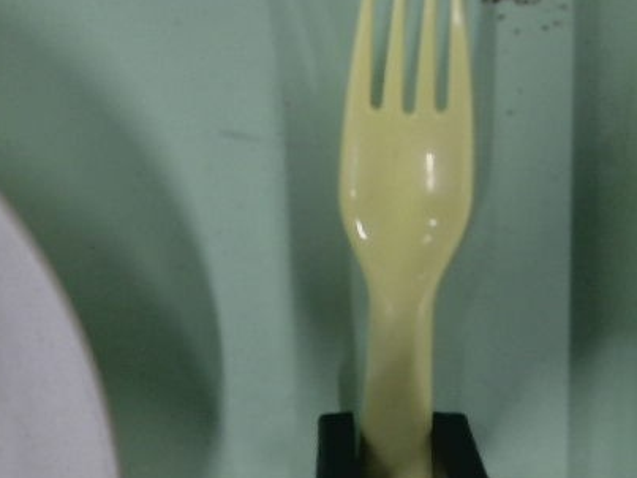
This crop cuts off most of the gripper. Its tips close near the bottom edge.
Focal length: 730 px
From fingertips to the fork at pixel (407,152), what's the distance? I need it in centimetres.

6.9cm

